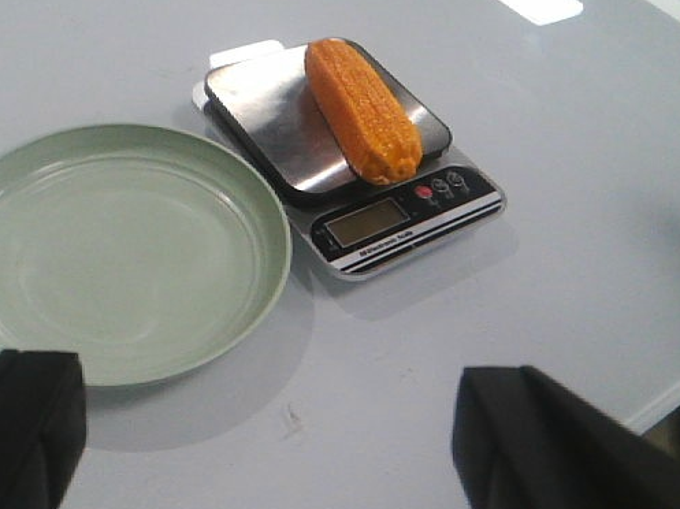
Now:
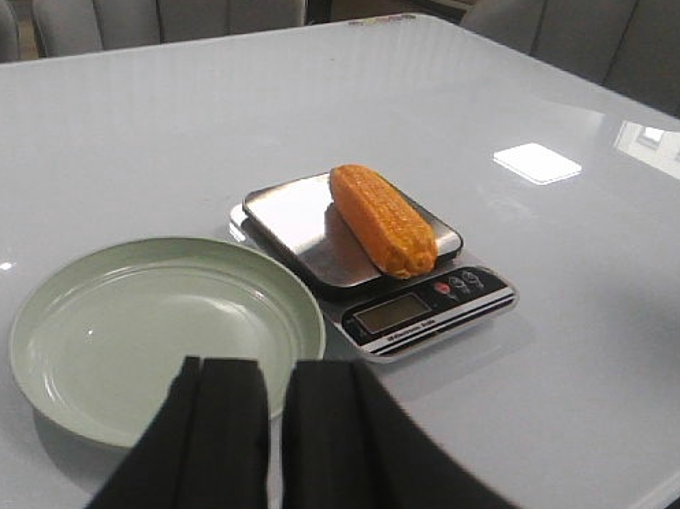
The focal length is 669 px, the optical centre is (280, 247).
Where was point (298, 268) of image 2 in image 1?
[266, 169]
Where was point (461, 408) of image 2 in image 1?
[433, 329]
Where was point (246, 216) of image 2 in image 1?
[208, 99]
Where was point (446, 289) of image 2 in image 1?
[428, 193]
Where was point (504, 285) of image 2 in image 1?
[492, 189]
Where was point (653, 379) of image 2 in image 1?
[638, 296]
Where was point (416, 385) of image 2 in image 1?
[385, 304]
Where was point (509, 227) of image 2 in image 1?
[503, 113]
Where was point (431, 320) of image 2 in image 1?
[409, 232]
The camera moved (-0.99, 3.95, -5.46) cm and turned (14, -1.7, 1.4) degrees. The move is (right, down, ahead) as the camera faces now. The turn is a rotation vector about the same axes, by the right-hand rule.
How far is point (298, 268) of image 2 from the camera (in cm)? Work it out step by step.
Same point in image 1: (266, 169)
Lens distortion: small
Corrected for the turn = (266, 169) rotated by (-14, 1.7, -1.4) degrees = (286, 333)
Disparity in y = 333 - 268 = 65 px
Pixels from centre = 333 - 247 = 86 px
Depth = (focal length * move down - pixels from centre * move ahead) / disparity = (669 * 3.95 - 86 * (-5.46)) / 65 = (2642.55 - (-469.56)) / 65 = 3112.11 / 65 = 47.9 cm
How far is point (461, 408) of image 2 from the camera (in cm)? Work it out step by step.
Same point in image 1: (433, 329)
Lens distortion: small
Corrected for the turn = (433, 329) rotated by (-14, 1.7, -1.4) degrees = (469, 501)
Disparity in y = 501 - 408 = 93 px
Pixels from centre = 501 - 247 = 254 px
Depth = (focal length * move down - pixels from centre * move ahead) / disparity = (669 * 3.95 - 254 * (-5.46)) / 93 = (2642.55 - (-1386.84)) / 93 = 4029.39 / 93 = 43.3 cm
